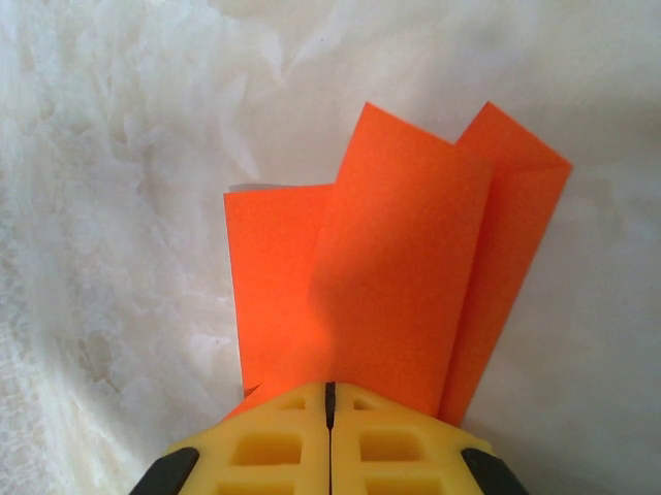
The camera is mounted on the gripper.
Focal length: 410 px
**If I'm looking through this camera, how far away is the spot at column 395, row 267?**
7.7 centimetres.

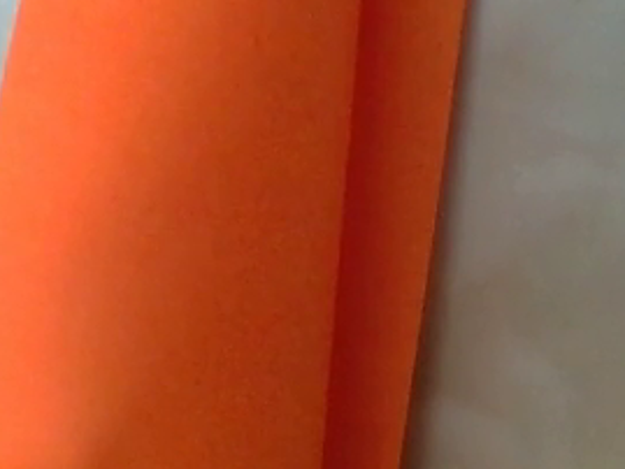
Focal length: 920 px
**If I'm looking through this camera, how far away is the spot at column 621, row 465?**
7.9 centimetres.

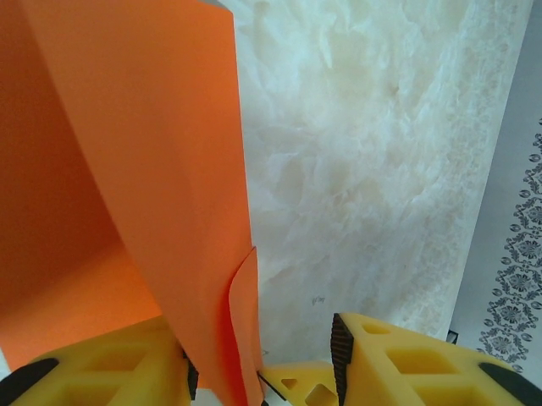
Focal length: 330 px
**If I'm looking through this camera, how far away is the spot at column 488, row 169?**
50.7 centimetres.

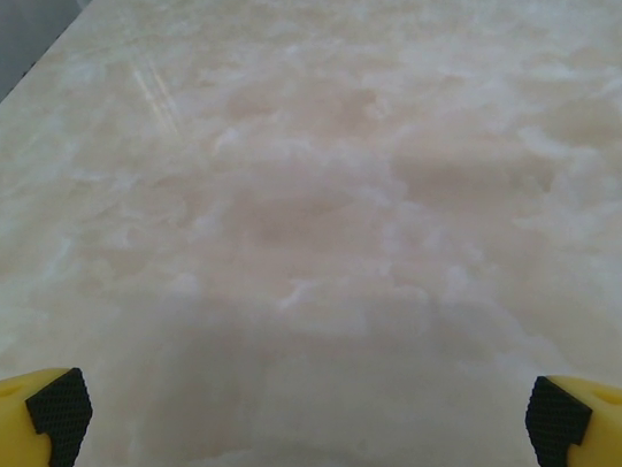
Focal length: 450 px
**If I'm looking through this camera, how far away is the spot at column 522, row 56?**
25.2 centimetres.

